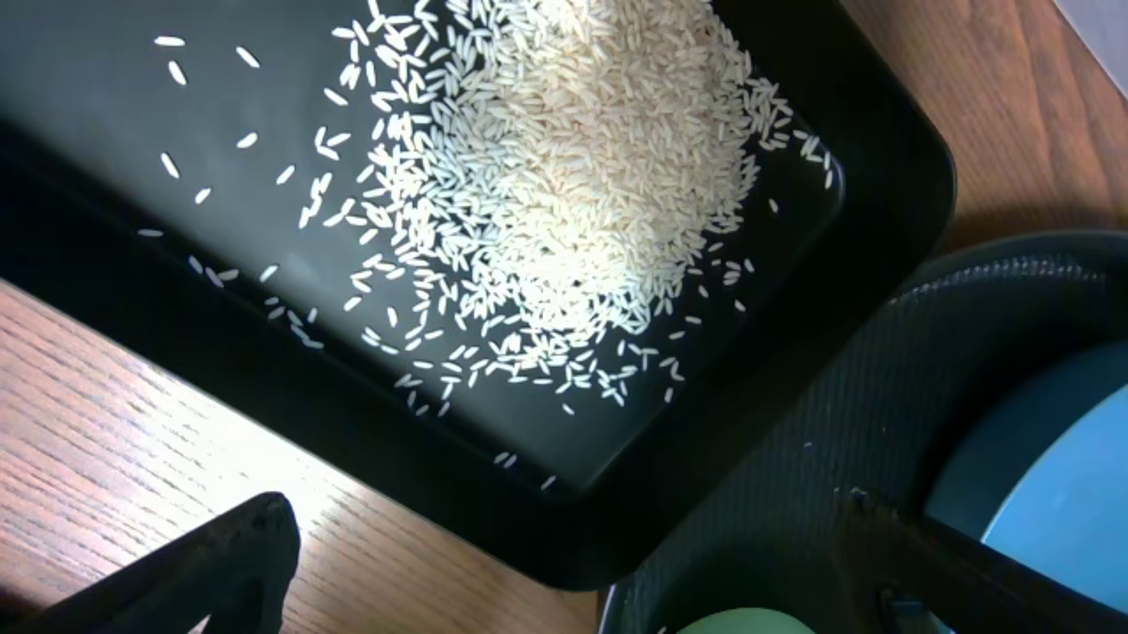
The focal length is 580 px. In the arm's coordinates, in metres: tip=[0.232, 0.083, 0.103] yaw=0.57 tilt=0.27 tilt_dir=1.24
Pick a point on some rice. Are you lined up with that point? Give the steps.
Rice: at (582, 168)
Spot straight below the gripper: (500, 324)
Offset right in the picture ≈ 0.028 m
Offset up in the picture ≈ 0.053 m
Picture right, in the arm's axes = (cos(yaw), sin(yaw)) = (cos(0.57), sin(0.57)) = (0.842, 0.540)
Picture up, in the arm's axes = (-sin(yaw), cos(yaw)) = (-0.540, 0.842)
Move = offset right * picture right + offset up * picture up = 0.028 * (0.842, 0.540) + 0.053 * (-0.540, 0.842) = (-0.005, 0.060) m
Target = tip + move = (0.232, 0.083) + (-0.005, 0.060) = (0.227, 0.143) m
Length of the move = sqrt((-0.005)^2 + 0.060^2) = 0.060 m
Lined up (within 0.02 m)? 0.060 >= 0.02, so no
